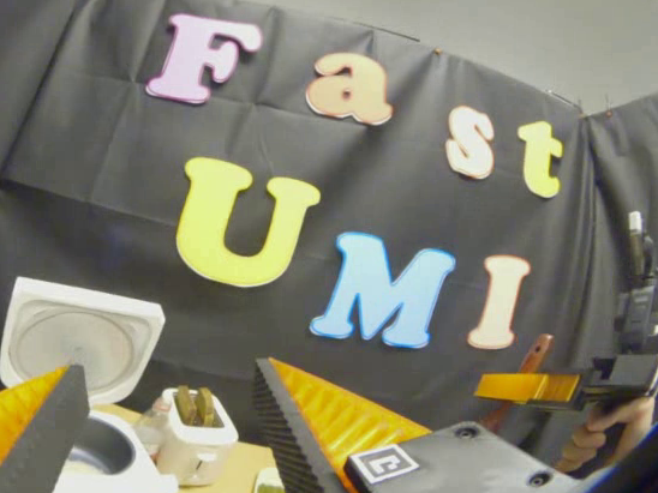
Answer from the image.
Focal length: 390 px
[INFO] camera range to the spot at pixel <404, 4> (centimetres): 255.0
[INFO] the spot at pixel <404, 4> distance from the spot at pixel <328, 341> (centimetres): 295.1
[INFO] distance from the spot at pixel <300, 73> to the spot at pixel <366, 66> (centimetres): 21.8
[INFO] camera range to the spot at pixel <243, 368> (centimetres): 97.2
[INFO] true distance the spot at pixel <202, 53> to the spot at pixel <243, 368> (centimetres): 105.3
